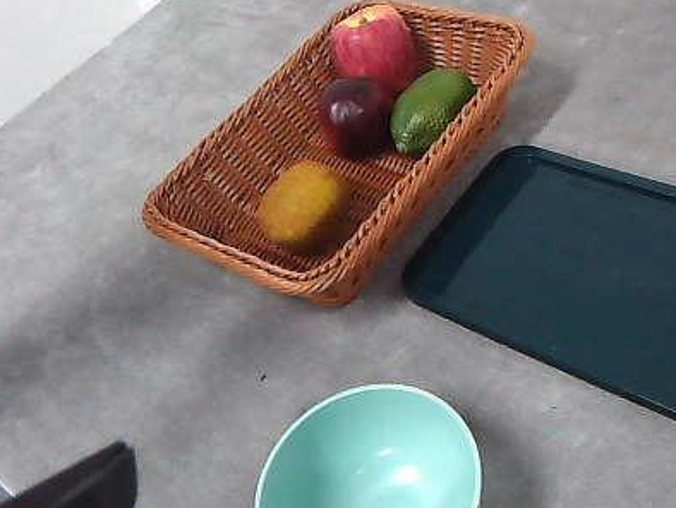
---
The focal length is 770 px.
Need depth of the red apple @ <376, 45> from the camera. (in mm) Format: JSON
{"value_mm": 618}

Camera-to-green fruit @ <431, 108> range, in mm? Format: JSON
{"value_mm": 568}

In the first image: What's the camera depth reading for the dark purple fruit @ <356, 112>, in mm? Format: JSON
{"value_mm": 589}

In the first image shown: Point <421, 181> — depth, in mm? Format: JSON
{"value_mm": 521}

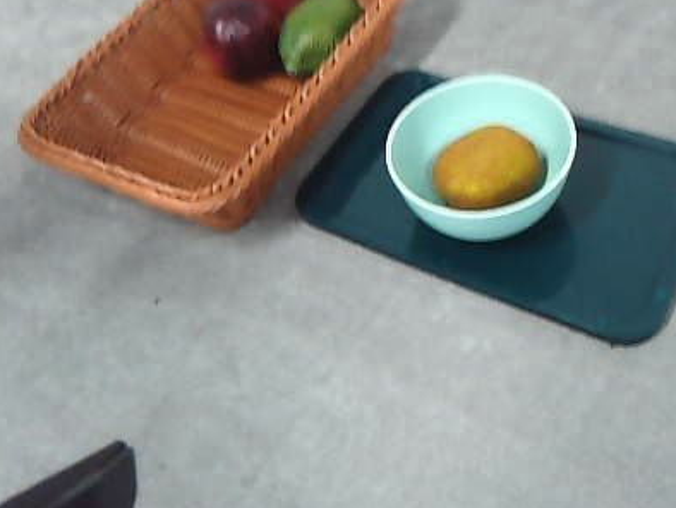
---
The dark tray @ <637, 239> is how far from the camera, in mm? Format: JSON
{"value_mm": 478}

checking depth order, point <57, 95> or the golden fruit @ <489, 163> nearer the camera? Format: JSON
{"value": "golden fruit @ <489, 163>"}

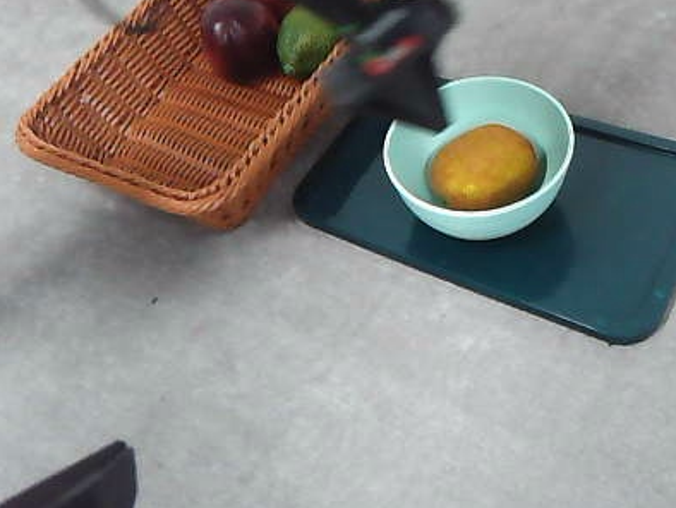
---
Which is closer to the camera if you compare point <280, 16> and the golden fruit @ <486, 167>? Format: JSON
{"value": "golden fruit @ <486, 167>"}

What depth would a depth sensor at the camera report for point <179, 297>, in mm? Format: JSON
{"value_mm": 530}

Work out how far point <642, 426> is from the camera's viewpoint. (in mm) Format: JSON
{"value_mm": 409}

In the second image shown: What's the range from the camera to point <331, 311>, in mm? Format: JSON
{"value_mm": 499}

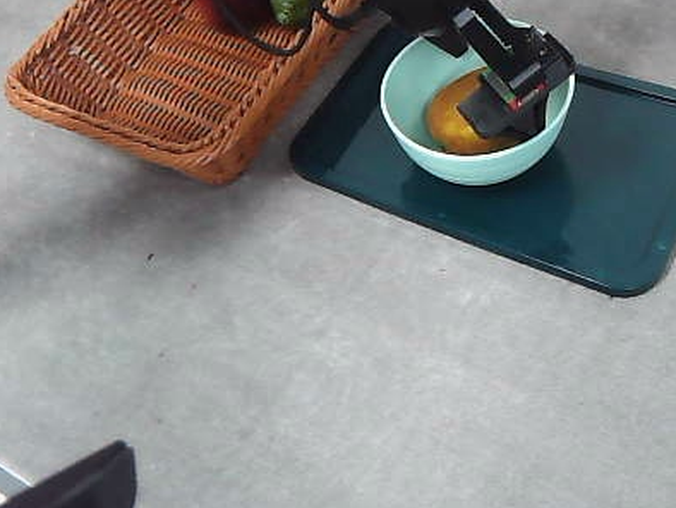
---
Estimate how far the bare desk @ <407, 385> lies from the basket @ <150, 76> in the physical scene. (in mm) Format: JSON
{"value_mm": 328}

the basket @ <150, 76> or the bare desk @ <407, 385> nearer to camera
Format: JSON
{"value": "bare desk"}

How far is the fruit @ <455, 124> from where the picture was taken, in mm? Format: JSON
{"value_mm": 478}

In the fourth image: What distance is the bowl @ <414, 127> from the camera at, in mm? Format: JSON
{"value_mm": 494}

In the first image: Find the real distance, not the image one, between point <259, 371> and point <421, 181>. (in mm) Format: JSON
{"value_mm": 169}

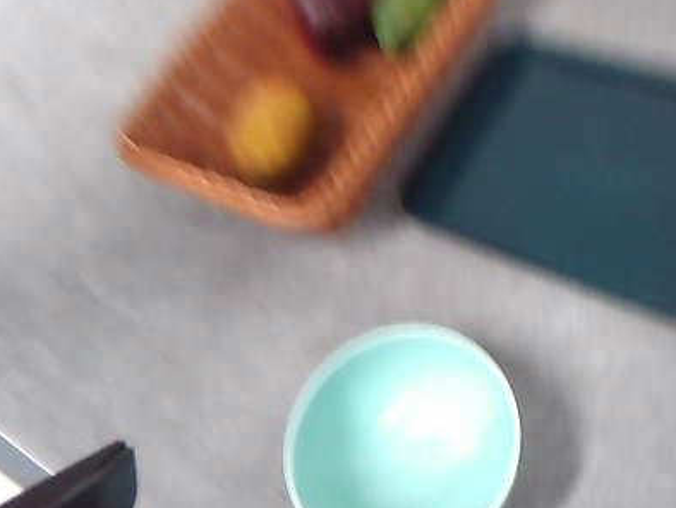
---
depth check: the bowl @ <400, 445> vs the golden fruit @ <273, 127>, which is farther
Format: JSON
{"value": "golden fruit"}

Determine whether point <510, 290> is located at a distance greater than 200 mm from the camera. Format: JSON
{"value": true}

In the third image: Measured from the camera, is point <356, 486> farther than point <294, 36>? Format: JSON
{"value": false}

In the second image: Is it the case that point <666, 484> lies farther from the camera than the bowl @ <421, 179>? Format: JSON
{"value": false}

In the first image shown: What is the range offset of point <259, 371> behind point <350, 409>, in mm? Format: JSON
{"value_mm": 96}

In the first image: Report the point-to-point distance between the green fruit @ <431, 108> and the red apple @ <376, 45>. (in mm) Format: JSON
{"value_mm": 85}

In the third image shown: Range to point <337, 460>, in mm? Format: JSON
{"value_mm": 437}

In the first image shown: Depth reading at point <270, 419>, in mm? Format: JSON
{"value_mm": 503}

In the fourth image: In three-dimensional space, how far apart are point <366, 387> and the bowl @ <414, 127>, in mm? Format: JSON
{"value_mm": 169}

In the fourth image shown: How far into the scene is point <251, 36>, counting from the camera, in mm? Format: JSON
{"value_mm": 587}

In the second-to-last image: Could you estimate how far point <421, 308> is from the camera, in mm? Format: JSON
{"value_mm": 461}

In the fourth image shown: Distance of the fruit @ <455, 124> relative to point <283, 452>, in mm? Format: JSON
{"value_mm": 221}

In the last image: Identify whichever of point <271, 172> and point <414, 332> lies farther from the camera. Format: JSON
{"value": "point <271, 172>"}

